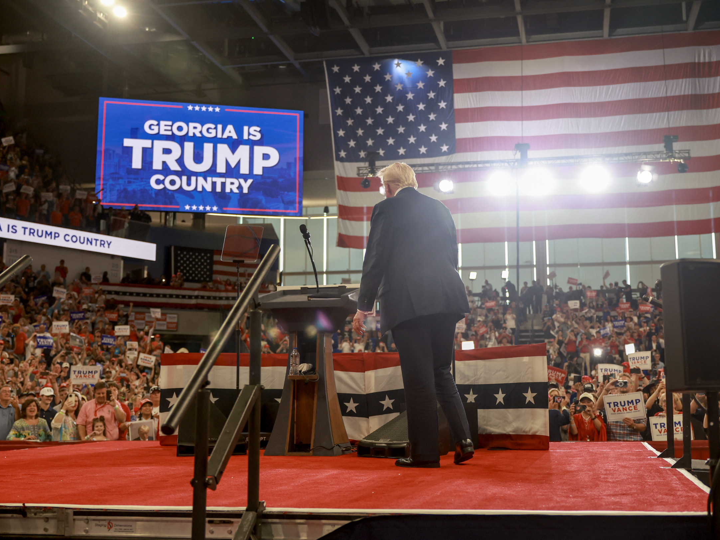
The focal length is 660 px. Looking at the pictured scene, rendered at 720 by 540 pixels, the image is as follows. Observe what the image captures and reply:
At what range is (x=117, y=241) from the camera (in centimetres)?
1660

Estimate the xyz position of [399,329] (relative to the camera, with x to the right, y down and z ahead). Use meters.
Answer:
(0.18, 0.28, 3.09)

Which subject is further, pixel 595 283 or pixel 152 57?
pixel 595 283

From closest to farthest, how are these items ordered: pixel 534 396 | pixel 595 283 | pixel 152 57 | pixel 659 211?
pixel 534 396
pixel 659 211
pixel 152 57
pixel 595 283

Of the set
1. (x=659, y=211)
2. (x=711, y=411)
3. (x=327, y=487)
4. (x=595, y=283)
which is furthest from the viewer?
(x=595, y=283)

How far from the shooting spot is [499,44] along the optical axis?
15.6 meters

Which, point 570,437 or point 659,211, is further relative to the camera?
point 659,211

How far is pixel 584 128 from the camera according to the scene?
12.0 meters

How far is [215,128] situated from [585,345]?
336 inches

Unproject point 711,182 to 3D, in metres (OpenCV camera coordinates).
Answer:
(6.12, -1.53, 11.58)

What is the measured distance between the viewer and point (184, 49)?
57.5ft

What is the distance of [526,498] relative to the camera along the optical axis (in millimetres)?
2298

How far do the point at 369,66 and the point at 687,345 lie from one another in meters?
11.9

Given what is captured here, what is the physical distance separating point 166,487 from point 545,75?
11.6 metres

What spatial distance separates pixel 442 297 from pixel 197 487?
5.13 ft

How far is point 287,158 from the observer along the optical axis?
45.2 ft

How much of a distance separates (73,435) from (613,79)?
34.7 ft

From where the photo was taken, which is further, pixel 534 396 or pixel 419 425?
pixel 534 396

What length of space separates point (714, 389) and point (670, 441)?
156 cm

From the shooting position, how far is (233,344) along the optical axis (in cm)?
1526

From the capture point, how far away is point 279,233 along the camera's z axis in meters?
23.3

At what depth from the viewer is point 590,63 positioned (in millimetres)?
12270

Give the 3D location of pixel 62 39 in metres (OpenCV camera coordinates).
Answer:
(-7.18, -5.54, 15.98)
